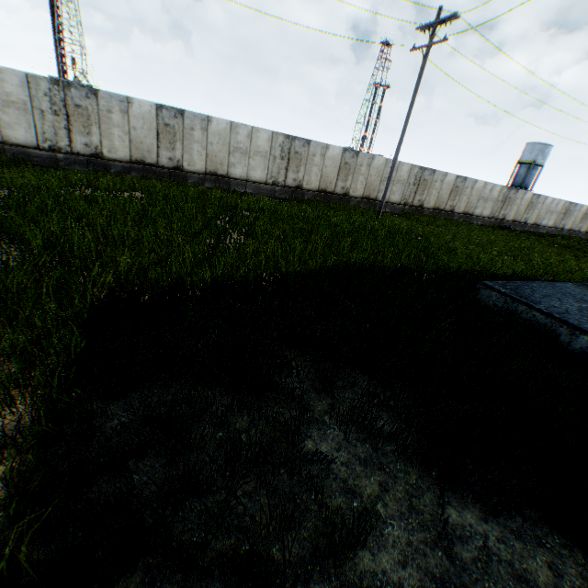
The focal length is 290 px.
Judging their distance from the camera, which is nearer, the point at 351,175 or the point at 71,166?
the point at 71,166

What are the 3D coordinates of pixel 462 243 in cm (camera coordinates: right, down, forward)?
(856, -254, 1493)

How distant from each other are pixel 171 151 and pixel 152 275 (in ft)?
43.5

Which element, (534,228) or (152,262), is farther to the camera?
(534,228)

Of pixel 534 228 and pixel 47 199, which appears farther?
pixel 534 228

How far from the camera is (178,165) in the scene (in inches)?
629

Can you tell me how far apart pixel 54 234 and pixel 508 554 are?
815 cm

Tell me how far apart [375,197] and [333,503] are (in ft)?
71.9

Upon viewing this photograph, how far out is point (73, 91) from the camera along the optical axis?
1309 centimetres

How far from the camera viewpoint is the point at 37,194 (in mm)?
8711

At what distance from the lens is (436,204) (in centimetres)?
2439

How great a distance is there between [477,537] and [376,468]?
935 mm

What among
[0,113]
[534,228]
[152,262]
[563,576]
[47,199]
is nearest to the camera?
[563,576]

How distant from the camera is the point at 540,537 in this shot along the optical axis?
2.65 meters

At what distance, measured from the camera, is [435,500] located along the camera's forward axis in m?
2.78

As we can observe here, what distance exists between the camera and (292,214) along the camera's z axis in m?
13.7

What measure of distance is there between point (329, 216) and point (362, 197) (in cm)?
745

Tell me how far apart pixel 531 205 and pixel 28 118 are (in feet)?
128

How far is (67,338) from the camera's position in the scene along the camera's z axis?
3.48 m

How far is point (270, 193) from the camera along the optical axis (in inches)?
730

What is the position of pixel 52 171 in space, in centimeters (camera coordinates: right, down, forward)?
(-965, -491, 1177)

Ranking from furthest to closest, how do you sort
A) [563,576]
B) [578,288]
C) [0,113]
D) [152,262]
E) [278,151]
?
1. [278,151]
2. [0,113]
3. [578,288]
4. [152,262]
5. [563,576]

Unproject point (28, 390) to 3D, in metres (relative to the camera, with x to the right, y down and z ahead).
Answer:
(-2.60, 0.94, 2.88)
